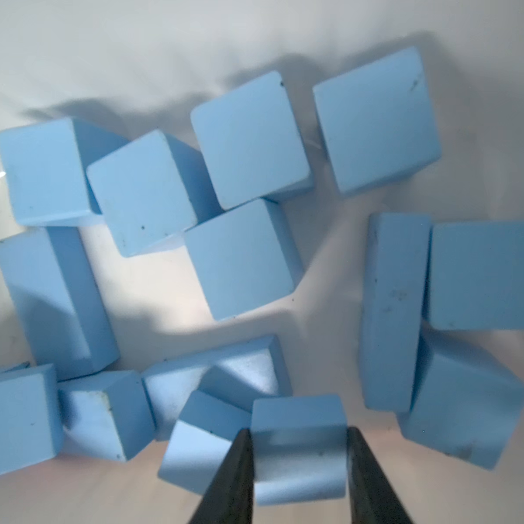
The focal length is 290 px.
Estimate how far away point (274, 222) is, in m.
0.095
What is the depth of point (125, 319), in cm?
13.6
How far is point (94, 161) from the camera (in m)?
0.102
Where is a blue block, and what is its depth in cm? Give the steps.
Location: (374, 102)
Edge pixels: (323, 138), (431, 105)
Size in the image = sqrt((431 - 323)^2 + (138 - 105)^2) = 113 px
Actual size: about 3.1 cm
Distance from the camera = focal length * actual size / size in the image = 290 * 3.1 / 113 = 8.0 cm
